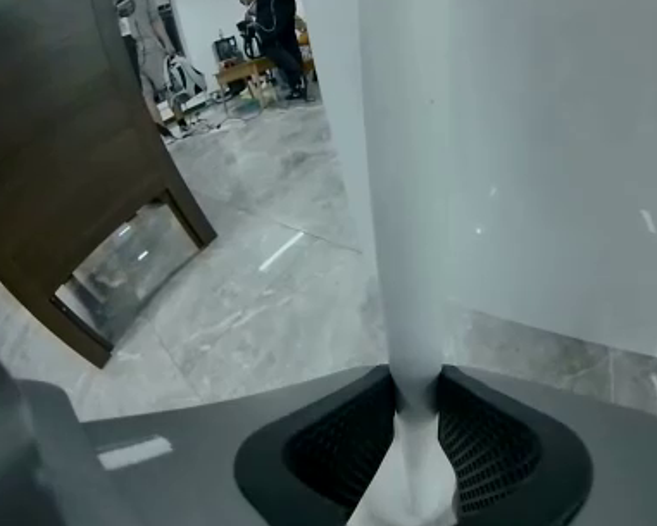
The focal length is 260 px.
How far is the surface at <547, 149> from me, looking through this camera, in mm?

152 millimetres.

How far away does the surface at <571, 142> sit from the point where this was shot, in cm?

13.3 centimetres.

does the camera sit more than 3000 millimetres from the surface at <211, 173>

No.

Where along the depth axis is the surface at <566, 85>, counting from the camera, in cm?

10.9 centimetres.

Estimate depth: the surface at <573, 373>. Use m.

0.245 metres.

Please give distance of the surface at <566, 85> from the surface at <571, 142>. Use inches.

1.9 inches.

